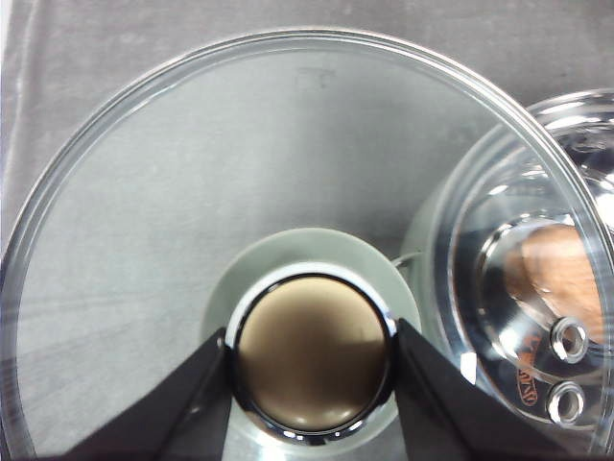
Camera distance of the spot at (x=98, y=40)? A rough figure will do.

~49 cm.

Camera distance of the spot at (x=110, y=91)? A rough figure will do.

~47 cm.

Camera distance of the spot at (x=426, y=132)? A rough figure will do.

~43 cm.

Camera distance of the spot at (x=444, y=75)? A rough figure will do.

~18 cm.

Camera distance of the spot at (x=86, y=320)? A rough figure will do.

~41 cm.

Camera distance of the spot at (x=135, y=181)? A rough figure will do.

~44 cm.

